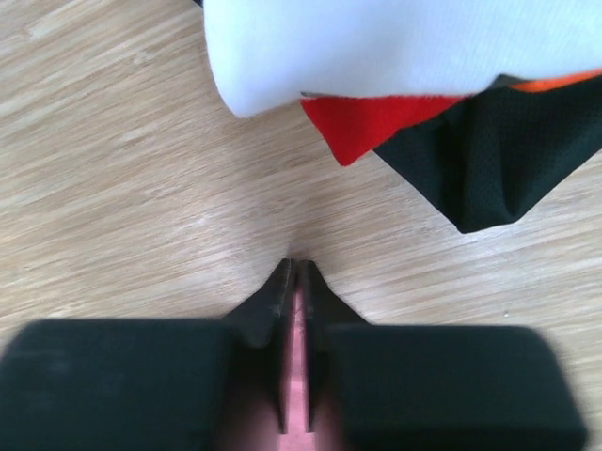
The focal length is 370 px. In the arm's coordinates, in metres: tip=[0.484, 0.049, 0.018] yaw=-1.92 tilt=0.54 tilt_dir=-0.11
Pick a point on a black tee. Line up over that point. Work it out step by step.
Black tee: pixel (480, 159)
Spot straight below the gripper: (296, 266)
Error right in the picture ~ 0.057 m
Error up in the picture ~ 0.049 m
Picture right, in the arm's axes = (cos(yaw), sin(yaw)) = (cos(-1.92), sin(-1.92)) = (-0.342, -0.940)
Picture up, in the arm's axes = (-sin(yaw), cos(yaw)) = (0.940, -0.342)
Move = error right * picture right + error up * picture up = 0.057 * (-0.342, -0.940) + 0.049 * (0.940, -0.342) = (0.027, -0.070) m
Target = tip + move = (0.484, 0.049) + (0.027, -0.070) = (0.511, -0.021) m
Distance to move = sqrt(0.027**2 + (-0.070)**2) = 0.075 m
Already lined up (within 0.02 m)? 0.075 >= 0.02, so no
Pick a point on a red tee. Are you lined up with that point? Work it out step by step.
Red tee: pixel (377, 117)
Spot straight below the gripper: (296, 266)
Error right in the picture ~ 0.026 m
Error up in the picture ~ 0.062 m
Picture right, in the arm's axes = (cos(yaw), sin(yaw)) = (cos(-1.92), sin(-1.92)) = (-0.342, -0.940)
Picture up, in the arm's axes = (-sin(yaw), cos(yaw)) = (0.940, -0.342)
Move = error right * picture right + error up * picture up = 0.026 * (-0.342, -0.940) + 0.062 * (0.940, -0.342) = (0.049, -0.046) m
Target = tip + move = (0.484, 0.049) + (0.049, -0.046) = (0.533, 0.003) m
Distance to move = sqrt(0.049**2 + (-0.046)**2) = 0.067 m
Lined up (within 0.02 m)? 0.067 >= 0.02, so no
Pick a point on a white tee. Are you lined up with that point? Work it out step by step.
White tee: pixel (396, 47)
Spot straight below the gripper: (296, 266)
Error right in the picture ~ 0.027 m
Error up in the picture ~ 0.075 m
Picture right, in the arm's axes = (cos(yaw), sin(yaw)) = (cos(-1.92), sin(-1.92)) = (-0.342, -0.940)
Picture up, in the arm's axes = (-sin(yaw), cos(yaw)) = (0.940, -0.342)
Move = error right * picture right + error up * picture up = 0.027 * (-0.342, -0.940) + 0.075 * (0.940, -0.342) = (0.061, -0.051) m
Target = tip + move = (0.484, 0.049) + (0.061, -0.051) = (0.545, -0.002) m
Distance to move = sqrt(0.061**2 + (-0.051)**2) = 0.080 m
Lined up (within 0.02 m)? 0.080 >= 0.02, so no
